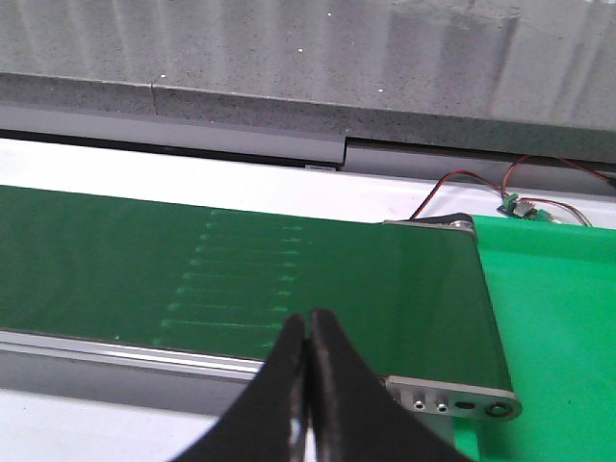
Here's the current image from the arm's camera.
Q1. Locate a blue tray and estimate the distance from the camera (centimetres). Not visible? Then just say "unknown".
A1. unknown

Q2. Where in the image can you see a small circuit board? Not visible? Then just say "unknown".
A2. (515, 204)

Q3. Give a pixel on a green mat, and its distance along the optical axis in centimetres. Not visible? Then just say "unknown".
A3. (558, 319), 41.0 centimeters

